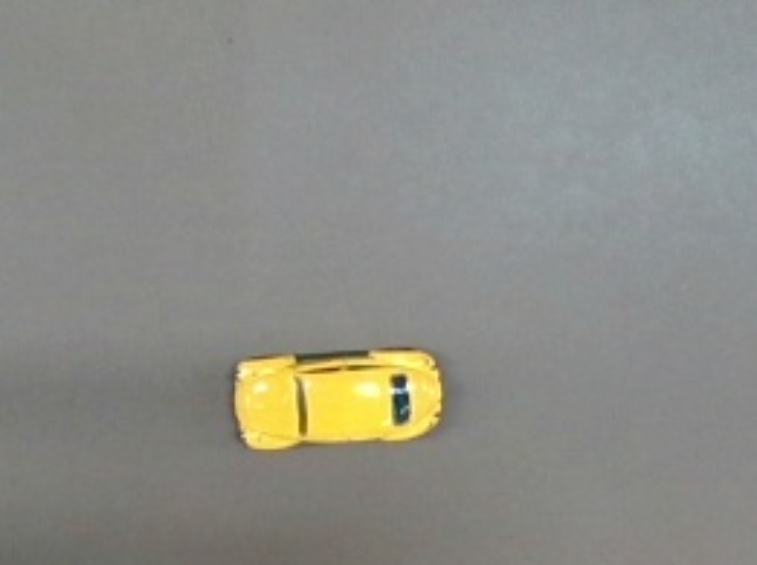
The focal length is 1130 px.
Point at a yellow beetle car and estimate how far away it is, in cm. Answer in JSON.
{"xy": [300, 398], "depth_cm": 55.3}
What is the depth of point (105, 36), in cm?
55.6
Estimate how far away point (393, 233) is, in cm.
57.3
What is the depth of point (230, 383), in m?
0.587
